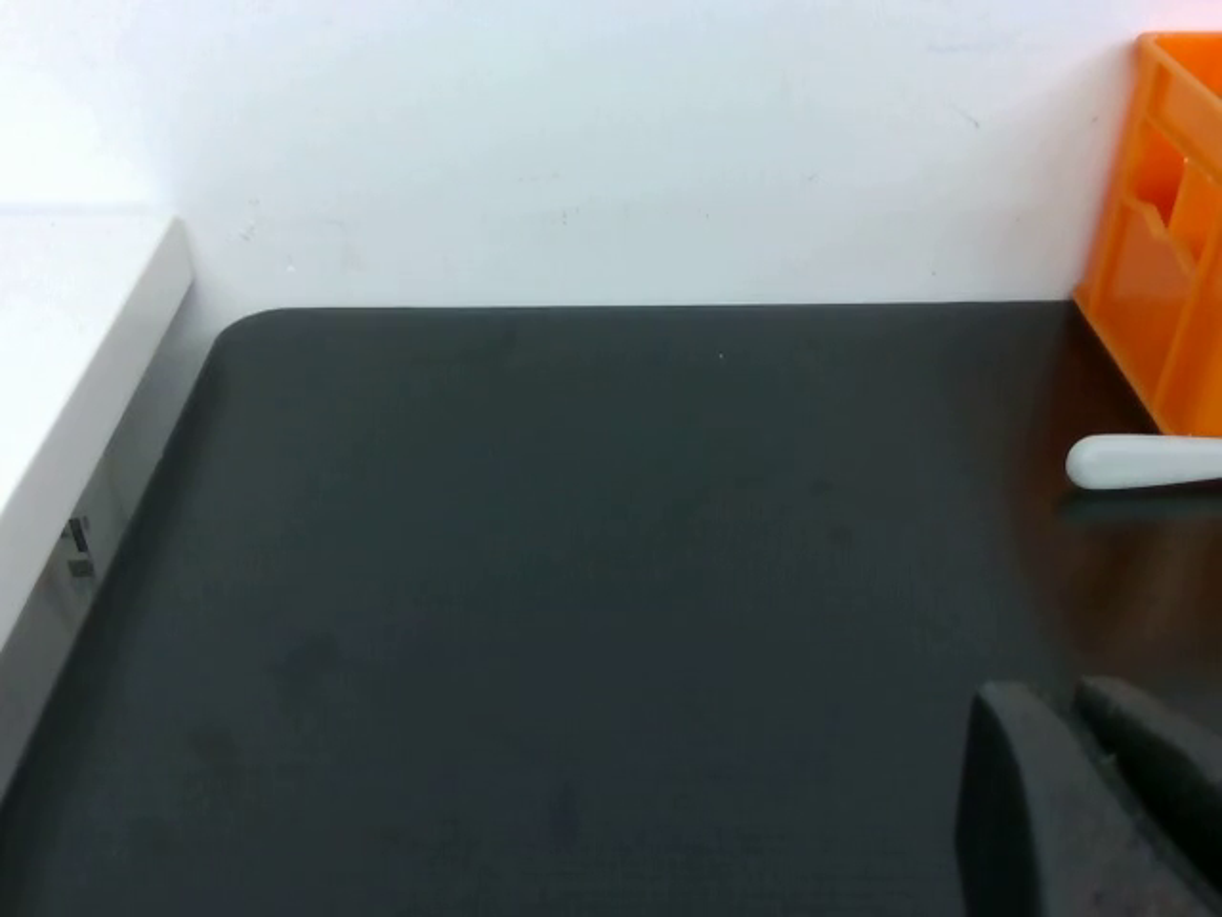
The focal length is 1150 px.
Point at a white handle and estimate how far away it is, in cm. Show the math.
Pixel: (1104, 463)
Edge pixels: (1143, 436), (1143, 486)
Size in the image = 486 - 436 = 50 px
Physical size ≈ 1.9 cm
Distance = focal length × physical size / size in the image = 1150 × 1.9 / 50 = 43.7 cm
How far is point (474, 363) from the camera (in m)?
0.527
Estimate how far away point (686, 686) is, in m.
0.375
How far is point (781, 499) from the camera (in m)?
0.450
